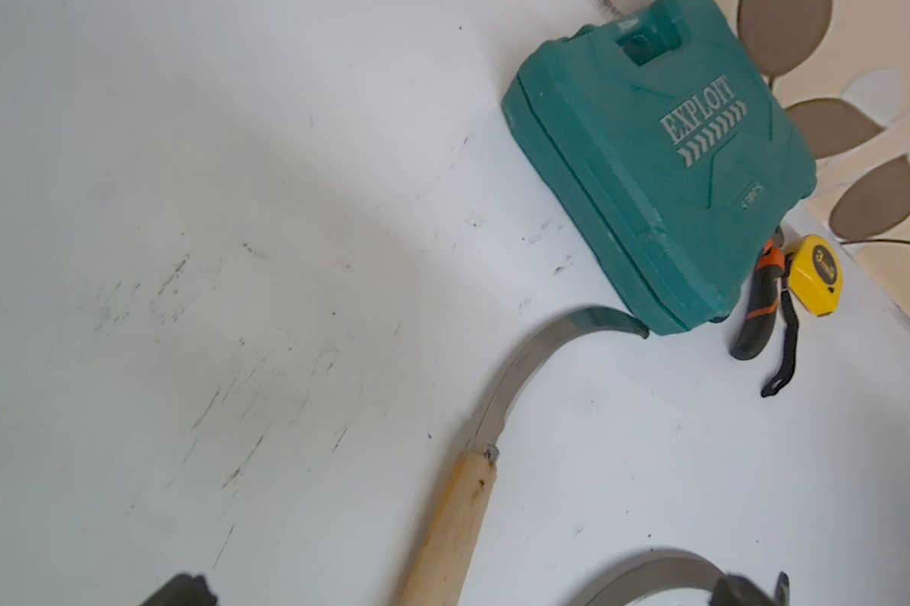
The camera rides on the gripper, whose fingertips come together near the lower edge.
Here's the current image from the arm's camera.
To land the fingertips on the teal case at pixel <658, 136>, translate the gripper 5.0 inches to the right, 1.4 inches up and 10.9 inches forward.
